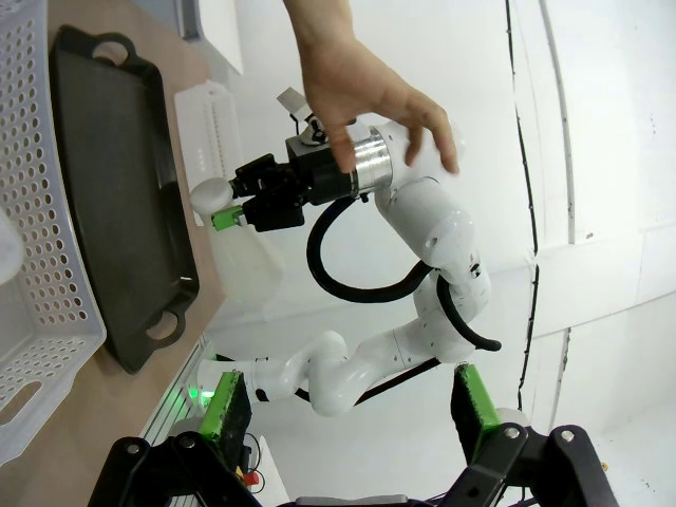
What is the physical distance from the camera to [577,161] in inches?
56.12

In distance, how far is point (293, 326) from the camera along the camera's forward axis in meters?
1.863

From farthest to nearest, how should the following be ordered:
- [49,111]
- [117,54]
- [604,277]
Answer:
[604,277], [117,54], [49,111]

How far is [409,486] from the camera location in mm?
2014

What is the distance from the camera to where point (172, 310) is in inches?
20.95

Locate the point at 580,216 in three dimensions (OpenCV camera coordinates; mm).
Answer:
(1106, -196, 1498)

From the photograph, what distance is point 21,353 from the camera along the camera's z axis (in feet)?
0.741

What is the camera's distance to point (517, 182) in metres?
1.472

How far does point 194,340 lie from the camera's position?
0.611 m

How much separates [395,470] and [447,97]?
6.435 ft

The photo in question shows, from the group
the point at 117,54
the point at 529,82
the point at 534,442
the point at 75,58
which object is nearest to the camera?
the point at 534,442

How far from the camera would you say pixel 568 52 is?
1288 mm

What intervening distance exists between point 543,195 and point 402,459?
1.577 m

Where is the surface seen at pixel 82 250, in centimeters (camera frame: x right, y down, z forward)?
(-25.7, -0.8, 32.8)

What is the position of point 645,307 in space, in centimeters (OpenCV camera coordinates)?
(175.3, 27.9, 166.3)

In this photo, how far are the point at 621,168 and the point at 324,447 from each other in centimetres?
209.5

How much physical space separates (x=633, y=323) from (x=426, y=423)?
131.9cm

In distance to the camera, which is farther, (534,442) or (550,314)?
(550,314)

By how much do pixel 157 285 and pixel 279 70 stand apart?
1198 millimetres

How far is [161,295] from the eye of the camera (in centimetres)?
51.4

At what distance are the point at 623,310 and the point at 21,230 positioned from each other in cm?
230.8

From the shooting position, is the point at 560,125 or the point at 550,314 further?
the point at 550,314

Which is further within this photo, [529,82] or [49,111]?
[529,82]
